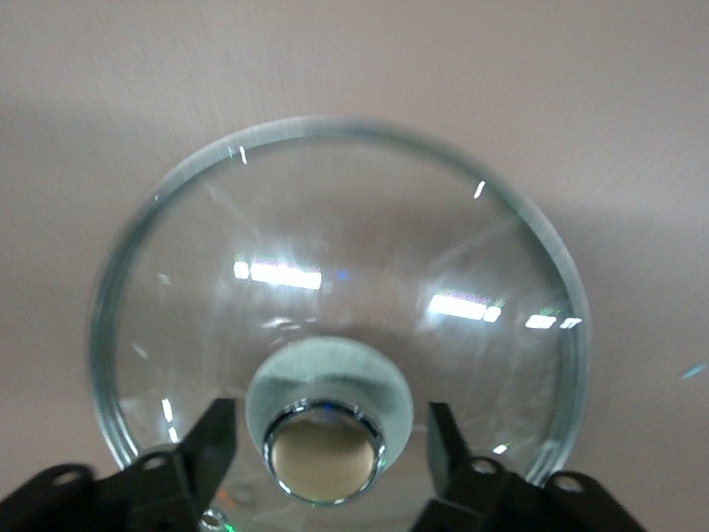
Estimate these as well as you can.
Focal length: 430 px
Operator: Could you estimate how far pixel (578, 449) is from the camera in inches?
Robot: roughly 8.7 inches
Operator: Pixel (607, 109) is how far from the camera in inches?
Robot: roughly 7.4 inches
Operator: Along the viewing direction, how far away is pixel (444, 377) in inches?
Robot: roughly 8.4 inches
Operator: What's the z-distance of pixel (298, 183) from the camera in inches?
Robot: roughly 7.6 inches
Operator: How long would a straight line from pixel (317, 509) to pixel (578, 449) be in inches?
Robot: roughly 5.6 inches
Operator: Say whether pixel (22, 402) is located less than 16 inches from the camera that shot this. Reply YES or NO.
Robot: YES
